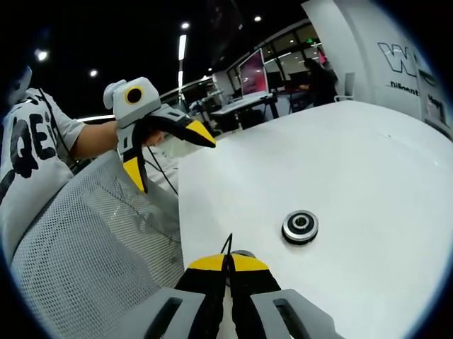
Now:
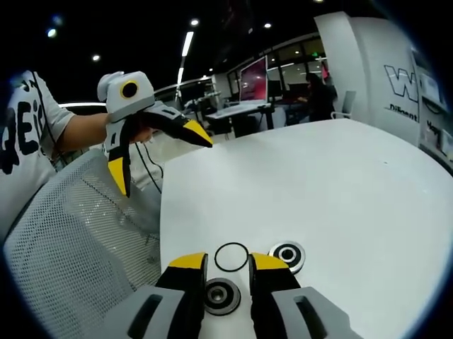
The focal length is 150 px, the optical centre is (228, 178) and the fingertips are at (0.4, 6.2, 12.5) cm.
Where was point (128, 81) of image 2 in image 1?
[132, 87]
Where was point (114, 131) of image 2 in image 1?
[125, 135]
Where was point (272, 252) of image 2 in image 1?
[285, 223]
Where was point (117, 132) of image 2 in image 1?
[128, 136]
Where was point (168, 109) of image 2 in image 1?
[173, 112]
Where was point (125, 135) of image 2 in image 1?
[137, 138]
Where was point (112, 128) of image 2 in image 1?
[122, 133]
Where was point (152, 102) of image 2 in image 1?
[158, 106]
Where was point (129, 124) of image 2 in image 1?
[139, 128]
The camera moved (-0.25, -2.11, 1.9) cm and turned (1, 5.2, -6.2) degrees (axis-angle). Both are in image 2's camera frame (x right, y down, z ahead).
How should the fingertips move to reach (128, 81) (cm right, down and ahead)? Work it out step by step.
Same point in image 1: (132, 87)
Lens distortion: too large to triangulate
Estimated depth ≈ 14.3 cm
Right of the camera ≈ -14.2 cm
Down from the camera ≈ -13.9 cm
Offset = (right, down, depth) - fingertips = (-14.2, -13.9, 14.3) - (0.4, 6.2, 12.5) = (-14.6, -20.1, 1.8) cm
Is that point where the fingertips would close? no
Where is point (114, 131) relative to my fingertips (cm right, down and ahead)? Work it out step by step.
Same point in image 1: (125, 135)
Lens distortion: too large to triangulate
Estimated depth ≈ 15.8 cm
Right of the camera ≈ -16.0 cm
Down from the camera ≈ -6.7 cm
Offset = (right, down, depth) - fingertips = (-16.0, -6.7, 15.8) - (0.4, 6.2, 12.5) = (-16.4, -12.9, 3.3) cm
Is that point where the fingertips would close? no
